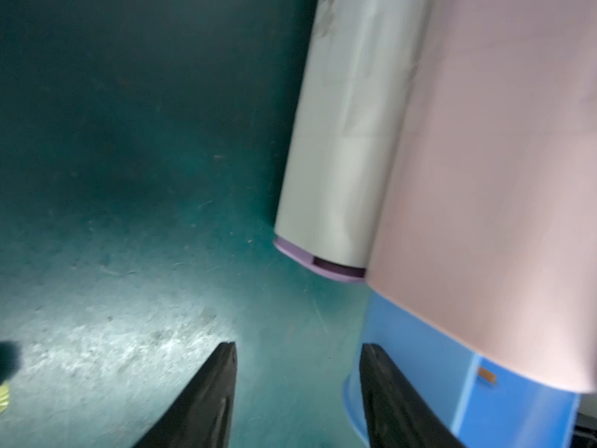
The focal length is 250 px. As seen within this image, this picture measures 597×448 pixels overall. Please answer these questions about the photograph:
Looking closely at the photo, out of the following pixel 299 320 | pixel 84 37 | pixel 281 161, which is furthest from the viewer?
pixel 299 320

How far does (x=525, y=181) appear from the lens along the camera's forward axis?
7.9cm

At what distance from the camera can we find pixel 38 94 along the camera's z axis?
0.094 metres

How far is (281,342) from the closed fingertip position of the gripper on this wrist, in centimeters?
10.7

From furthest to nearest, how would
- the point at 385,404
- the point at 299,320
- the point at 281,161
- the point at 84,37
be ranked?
the point at 299,320 → the point at 281,161 → the point at 84,37 → the point at 385,404

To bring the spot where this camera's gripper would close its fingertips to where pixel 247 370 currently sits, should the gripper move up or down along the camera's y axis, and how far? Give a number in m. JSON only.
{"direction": "down", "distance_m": 0.050}

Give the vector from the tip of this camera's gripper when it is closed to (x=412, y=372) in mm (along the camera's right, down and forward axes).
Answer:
(47, 9, 9)

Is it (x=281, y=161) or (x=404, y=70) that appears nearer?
(x=404, y=70)

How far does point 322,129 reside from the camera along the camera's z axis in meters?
0.125

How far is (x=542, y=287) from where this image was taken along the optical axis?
3.05 inches

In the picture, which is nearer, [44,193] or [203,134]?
[44,193]

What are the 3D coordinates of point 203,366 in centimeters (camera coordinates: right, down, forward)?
(-3.1, 4.3, 8.3)

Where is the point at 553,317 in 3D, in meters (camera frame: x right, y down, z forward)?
(0.079, 0.027, 0.077)

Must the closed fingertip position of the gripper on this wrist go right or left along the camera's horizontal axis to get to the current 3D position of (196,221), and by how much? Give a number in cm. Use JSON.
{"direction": "left", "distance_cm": 5.6}

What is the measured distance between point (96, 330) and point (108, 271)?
0.028 metres

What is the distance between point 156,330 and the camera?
138 mm

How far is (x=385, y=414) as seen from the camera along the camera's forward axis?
7.6 centimetres

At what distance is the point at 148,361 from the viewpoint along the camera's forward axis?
0.456ft

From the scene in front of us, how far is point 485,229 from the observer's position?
3.34 inches

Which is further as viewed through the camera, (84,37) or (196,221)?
(196,221)

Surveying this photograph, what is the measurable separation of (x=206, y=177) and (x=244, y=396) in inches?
5.89

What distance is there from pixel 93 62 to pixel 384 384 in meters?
0.153

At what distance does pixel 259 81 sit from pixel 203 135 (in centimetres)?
4.4

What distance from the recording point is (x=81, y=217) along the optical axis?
0.358ft

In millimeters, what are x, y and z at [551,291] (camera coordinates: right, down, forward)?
(78, 19, 77)

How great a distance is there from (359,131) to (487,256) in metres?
0.069

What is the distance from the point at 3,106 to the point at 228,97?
8.5 centimetres
